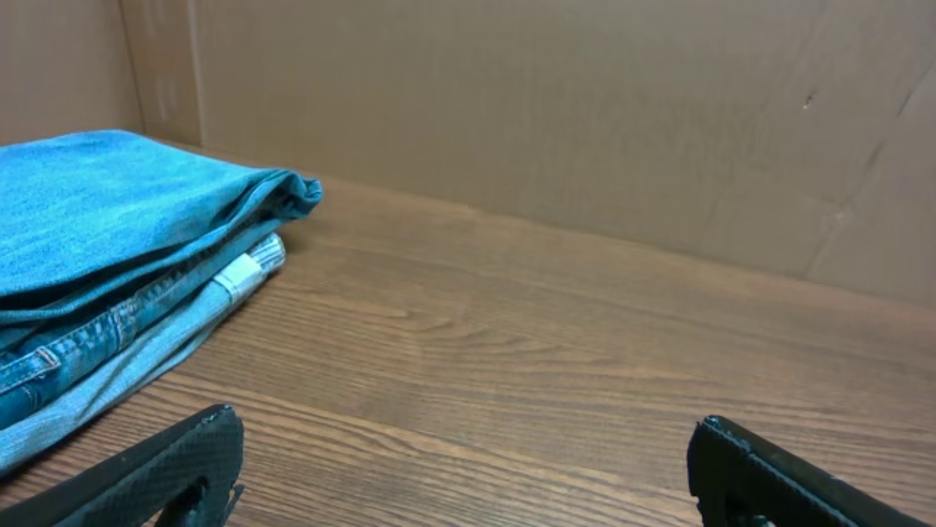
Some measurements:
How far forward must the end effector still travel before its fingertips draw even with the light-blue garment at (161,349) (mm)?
175 millimetres.

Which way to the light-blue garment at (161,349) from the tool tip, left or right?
Left.

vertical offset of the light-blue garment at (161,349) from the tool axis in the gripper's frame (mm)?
Down: 108 millimetres.

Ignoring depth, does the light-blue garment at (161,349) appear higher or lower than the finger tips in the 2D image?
Higher.

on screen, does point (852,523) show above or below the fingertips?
Below.

